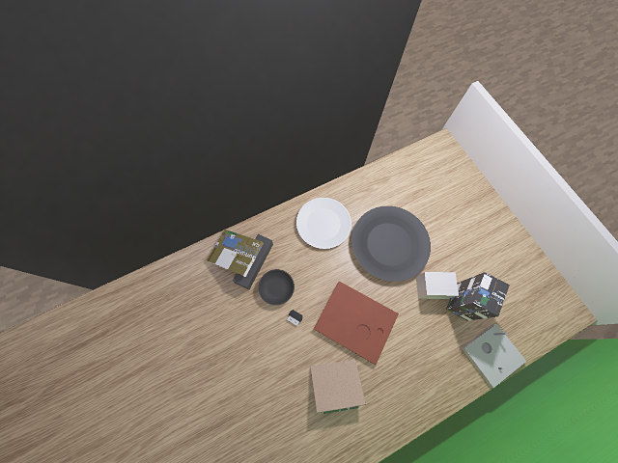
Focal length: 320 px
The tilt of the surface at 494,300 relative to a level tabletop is 0 degrees.
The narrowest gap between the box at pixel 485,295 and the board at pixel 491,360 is 0.04 metres.
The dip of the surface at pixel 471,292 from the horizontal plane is 89 degrees.
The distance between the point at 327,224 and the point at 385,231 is 0.16 metres.
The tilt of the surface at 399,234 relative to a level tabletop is 0 degrees.
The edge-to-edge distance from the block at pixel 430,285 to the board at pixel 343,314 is 0.07 metres.
